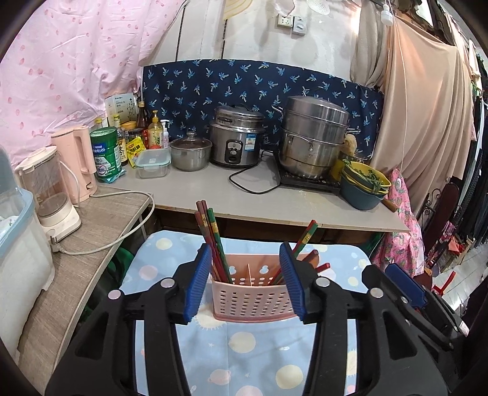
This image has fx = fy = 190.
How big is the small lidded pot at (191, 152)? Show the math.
Real size: about 17.4 cm
Edge pixels: (170, 152), (211, 149)
Apparent size = sqrt((211 - 170)^2 + (152 - 149)^2) = 41 px
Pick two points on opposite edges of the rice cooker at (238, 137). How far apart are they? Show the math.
Real size: about 23.1 cm
Edge pixels: (209, 131), (260, 142)
Apparent size = sqrt((260 - 209)^2 + (142 - 131)^2) = 52 px
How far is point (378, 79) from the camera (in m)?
0.745
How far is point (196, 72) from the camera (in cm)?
83.1
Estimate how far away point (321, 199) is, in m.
0.713
